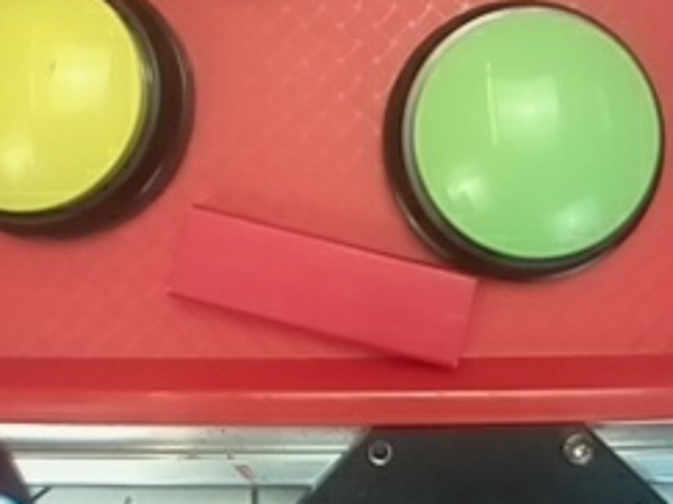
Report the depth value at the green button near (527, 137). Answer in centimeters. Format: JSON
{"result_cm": 26.3}
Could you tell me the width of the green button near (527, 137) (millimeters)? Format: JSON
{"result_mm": 75}
